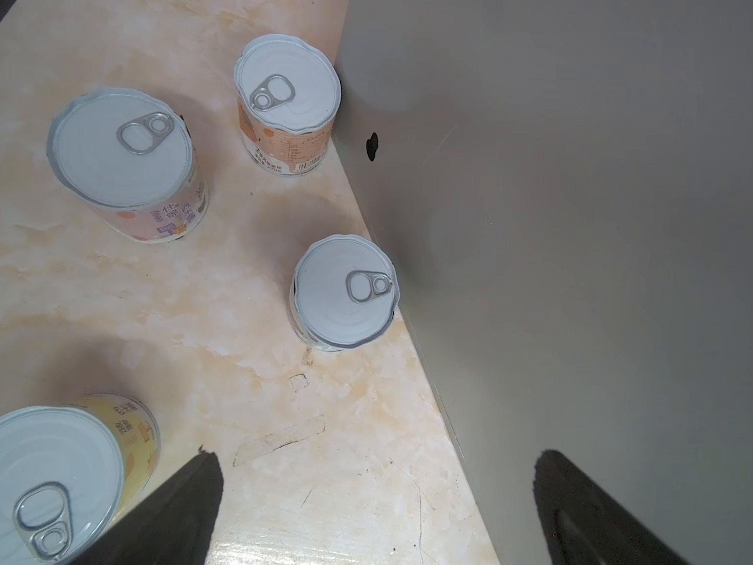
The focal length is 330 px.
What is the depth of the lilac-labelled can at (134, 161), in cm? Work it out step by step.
Real size ≈ 7.3 cm
Endpoints: (94, 208), (177, 114)
Size in the image = √((177 - 94)² + (208 - 114)²) = 125 px
Depth = focal length × real size / size in the image = 330 × 7.3 / 125 = 19.3 cm
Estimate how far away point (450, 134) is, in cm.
17.0
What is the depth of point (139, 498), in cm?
21.9
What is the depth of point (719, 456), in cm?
10.8
